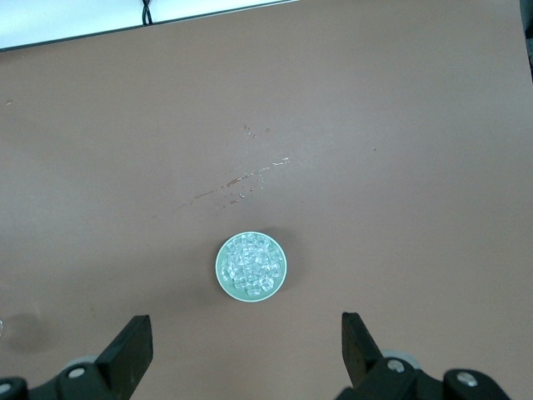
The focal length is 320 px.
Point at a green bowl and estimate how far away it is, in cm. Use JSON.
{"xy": [241, 295], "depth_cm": 62.2}
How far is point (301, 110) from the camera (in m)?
0.65
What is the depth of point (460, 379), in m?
0.09
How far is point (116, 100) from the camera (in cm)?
63.9
